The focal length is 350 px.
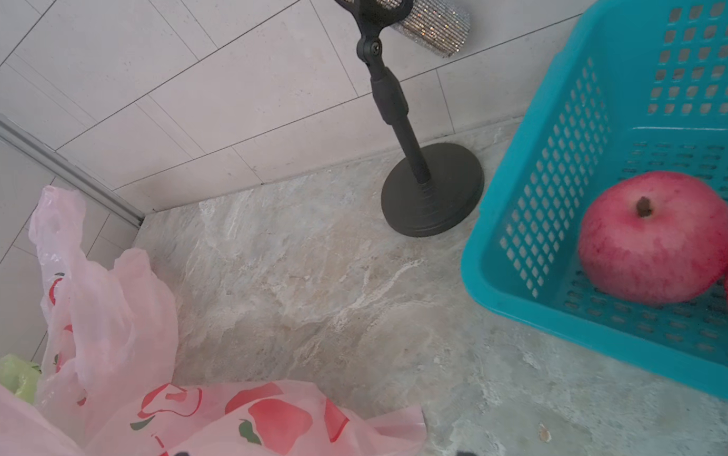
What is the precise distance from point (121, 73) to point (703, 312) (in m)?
0.67

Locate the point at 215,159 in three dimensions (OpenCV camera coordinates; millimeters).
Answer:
(-257, -107, 590)

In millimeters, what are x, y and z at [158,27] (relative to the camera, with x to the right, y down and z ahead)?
(-249, -224, 419)

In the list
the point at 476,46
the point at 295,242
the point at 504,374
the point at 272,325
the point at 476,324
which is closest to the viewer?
the point at 504,374

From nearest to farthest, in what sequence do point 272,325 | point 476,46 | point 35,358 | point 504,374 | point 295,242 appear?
point 504,374 → point 476,46 → point 272,325 → point 295,242 → point 35,358

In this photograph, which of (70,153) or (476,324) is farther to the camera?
(70,153)

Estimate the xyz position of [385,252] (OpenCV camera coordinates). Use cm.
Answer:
(2.2, 2.9, 41.9)

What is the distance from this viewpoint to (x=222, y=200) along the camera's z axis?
0.65 m

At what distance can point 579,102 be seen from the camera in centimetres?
31.0

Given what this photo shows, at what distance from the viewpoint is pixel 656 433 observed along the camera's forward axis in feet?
0.80

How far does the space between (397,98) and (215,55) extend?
0.838ft

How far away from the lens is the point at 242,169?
23.47 inches

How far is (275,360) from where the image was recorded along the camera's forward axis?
1.344 ft

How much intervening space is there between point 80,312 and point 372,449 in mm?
415

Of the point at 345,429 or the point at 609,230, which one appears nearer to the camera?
the point at 609,230

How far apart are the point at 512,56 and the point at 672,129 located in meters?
0.15

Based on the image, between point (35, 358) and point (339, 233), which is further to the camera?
point (35, 358)

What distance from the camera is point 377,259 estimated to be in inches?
16.50

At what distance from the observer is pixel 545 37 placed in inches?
15.00

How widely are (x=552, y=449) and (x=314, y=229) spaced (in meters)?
0.34

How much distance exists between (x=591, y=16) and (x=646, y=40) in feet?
0.15

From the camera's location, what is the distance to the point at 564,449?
259mm

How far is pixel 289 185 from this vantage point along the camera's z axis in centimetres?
57.0
